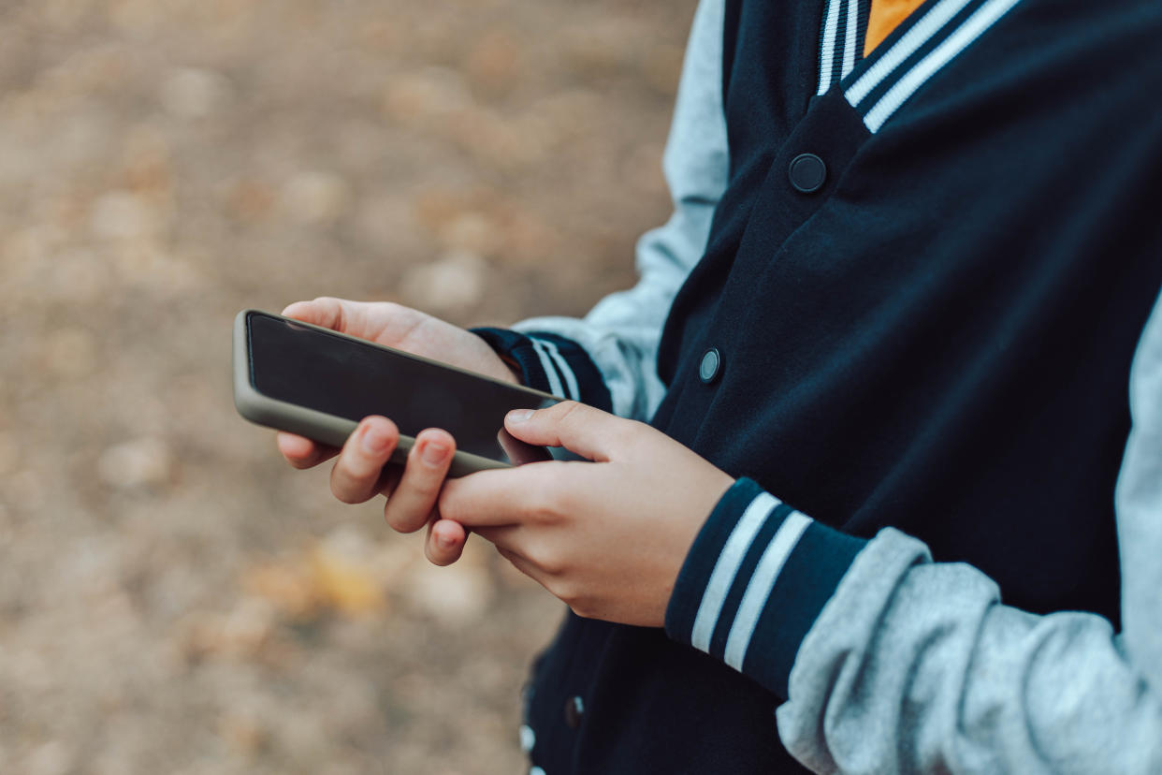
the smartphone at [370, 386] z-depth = 0.583 m
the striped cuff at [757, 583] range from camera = 0.505 m
